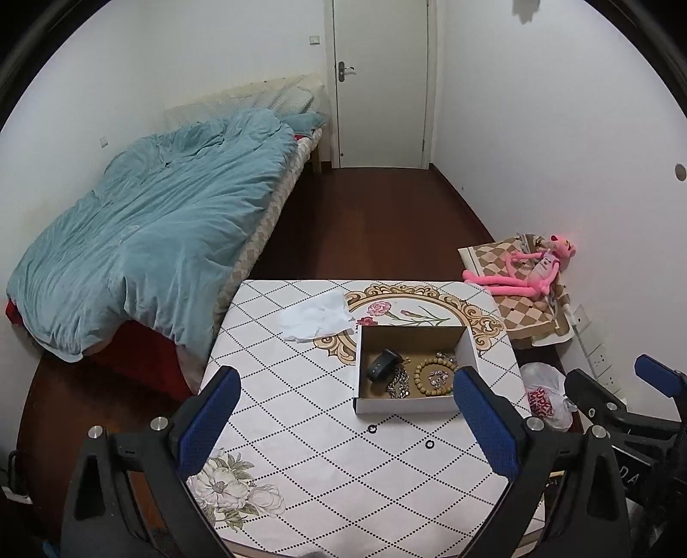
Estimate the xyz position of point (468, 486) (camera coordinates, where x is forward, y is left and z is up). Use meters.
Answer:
(0.264, -0.174, -0.274)

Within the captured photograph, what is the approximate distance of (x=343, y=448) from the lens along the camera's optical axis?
32.3 centimetres

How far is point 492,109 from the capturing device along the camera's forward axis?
1015 mm

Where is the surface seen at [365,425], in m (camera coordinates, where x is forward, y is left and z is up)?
(0.348, -0.030, -0.194)

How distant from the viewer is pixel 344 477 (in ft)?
0.961

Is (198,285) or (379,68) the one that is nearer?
(198,285)

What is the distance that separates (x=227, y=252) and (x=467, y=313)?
530mm

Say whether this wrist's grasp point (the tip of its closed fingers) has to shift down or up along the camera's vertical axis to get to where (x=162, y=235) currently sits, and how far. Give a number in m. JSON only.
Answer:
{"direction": "up", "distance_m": 0.149}

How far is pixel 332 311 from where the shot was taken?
0.491 m

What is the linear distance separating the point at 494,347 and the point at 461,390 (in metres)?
0.402

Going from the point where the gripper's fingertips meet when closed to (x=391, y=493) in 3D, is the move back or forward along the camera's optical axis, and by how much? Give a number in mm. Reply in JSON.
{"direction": "forward", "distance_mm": 141}

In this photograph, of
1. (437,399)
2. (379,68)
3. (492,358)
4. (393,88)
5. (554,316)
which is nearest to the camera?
(437,399)

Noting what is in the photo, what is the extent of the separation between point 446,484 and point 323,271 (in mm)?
1077

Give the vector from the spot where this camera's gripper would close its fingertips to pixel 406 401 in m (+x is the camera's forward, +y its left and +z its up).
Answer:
(0.181, -0.080, -0.106)

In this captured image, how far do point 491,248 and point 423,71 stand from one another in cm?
177.4

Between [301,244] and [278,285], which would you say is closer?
[278,285]

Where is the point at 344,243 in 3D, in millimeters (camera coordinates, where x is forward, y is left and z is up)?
(1413, 4, 262)

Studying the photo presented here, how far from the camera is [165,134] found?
1.427 meters

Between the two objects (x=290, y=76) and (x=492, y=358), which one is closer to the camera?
(x=492, y=358)

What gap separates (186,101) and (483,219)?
2656 mm

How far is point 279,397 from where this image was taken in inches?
14.97

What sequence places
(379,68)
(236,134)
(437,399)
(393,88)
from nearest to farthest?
(437,399), (236,134), (379,68), (393,88)

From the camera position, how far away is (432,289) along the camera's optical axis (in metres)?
0.536

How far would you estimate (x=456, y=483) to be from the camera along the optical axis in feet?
0.888

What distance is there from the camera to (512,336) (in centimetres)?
71.1

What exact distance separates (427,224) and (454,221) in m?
0.216

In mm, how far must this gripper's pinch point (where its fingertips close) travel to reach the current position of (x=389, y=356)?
256
